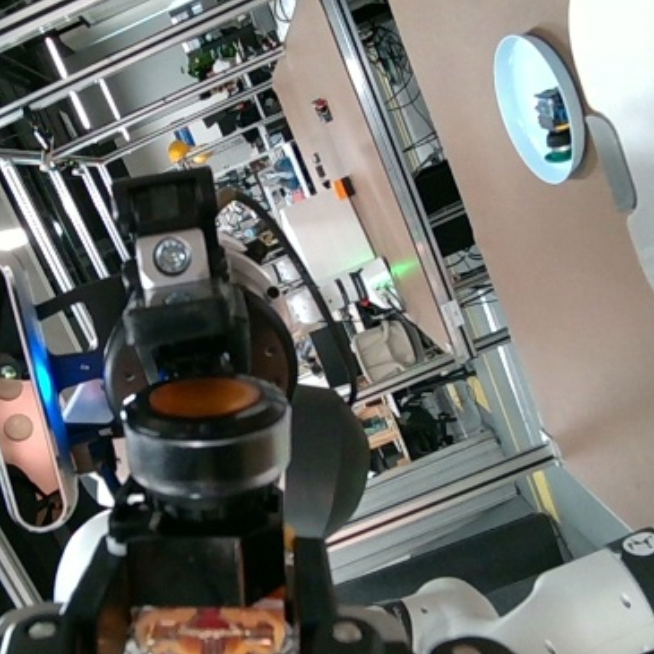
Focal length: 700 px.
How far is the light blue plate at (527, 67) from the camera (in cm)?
80.2
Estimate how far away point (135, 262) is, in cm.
21.0
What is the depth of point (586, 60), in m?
0.39
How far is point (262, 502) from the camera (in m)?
0.15
